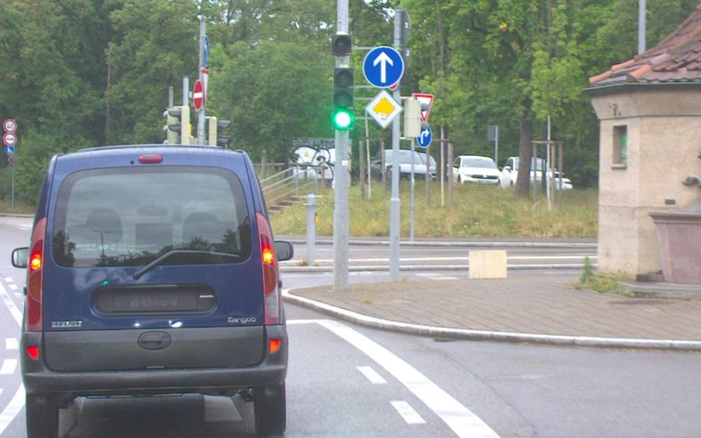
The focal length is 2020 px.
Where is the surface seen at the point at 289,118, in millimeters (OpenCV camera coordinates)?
(-2012, -3303, 66592)

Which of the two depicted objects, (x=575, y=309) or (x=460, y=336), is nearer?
(x=460, y=336)

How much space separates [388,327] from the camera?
22.3m

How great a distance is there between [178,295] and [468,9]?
47066mm

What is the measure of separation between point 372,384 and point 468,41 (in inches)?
1799

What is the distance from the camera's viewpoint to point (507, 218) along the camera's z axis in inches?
2091

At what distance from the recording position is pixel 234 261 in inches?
455

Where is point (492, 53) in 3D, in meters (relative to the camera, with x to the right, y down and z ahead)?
(4.23, -4.88, 60.12)

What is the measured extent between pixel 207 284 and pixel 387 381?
16.8ft

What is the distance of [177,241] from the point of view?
1179 centimetres

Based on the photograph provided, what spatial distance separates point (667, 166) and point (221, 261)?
14595 mm

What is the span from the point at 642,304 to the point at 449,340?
3.38m

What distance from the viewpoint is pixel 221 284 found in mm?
11549

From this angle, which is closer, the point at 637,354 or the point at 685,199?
the point at 637,354

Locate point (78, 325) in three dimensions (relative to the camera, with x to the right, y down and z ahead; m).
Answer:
(-1.54, 0.60, 11.41)

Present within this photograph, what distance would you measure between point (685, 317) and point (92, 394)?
1168 centimetres

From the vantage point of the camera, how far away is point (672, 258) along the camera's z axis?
82.8ft

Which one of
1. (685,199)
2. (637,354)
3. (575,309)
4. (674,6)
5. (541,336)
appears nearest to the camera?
(637,354)

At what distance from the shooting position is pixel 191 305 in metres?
11.5

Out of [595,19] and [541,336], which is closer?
[541,336]

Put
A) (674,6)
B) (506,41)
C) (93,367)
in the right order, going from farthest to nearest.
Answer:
(506,41) > (674,6) > (93,367)

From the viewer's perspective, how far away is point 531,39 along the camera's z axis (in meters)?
59.1

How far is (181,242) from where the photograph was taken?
11.5 m
